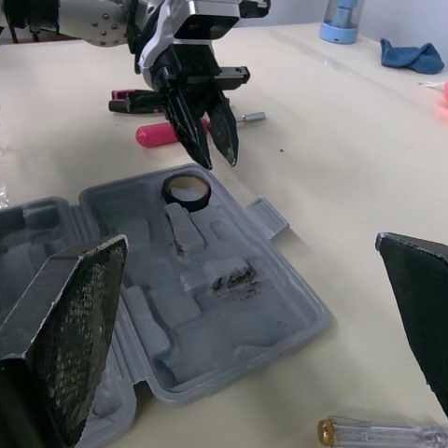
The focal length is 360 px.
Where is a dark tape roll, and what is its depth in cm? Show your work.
Pixel: (195, 182)
Edges: (164, 182), (209, 199)
Size in the image = sqrt((209 - 164)^2 + (199 - 182)^2) = 48 px
Actual size: about 4.4 cm
Depth = focal length * actual size / size in the image = 360 * 4.4 / 48 = 33.0 cm
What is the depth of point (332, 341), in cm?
23.3
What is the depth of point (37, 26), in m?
0.329
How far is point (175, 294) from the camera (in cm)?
25.2
